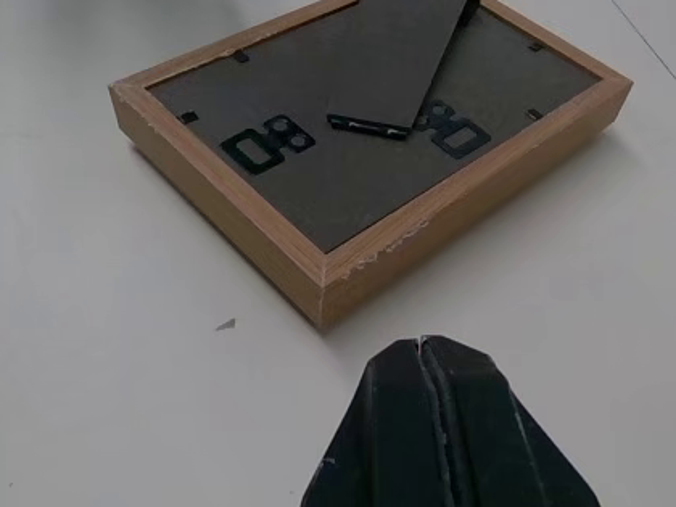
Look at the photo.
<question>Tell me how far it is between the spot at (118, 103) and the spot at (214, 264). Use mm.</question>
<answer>68 mm</answer>
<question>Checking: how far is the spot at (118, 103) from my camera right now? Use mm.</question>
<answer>228 mm</answer>
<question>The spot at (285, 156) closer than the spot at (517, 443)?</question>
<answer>no</answer>
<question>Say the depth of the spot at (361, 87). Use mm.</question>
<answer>236 mm</answer>
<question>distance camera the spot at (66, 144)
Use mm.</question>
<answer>245 mm</answer>
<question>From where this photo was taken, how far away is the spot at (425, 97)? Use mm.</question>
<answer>237 mm</answer>
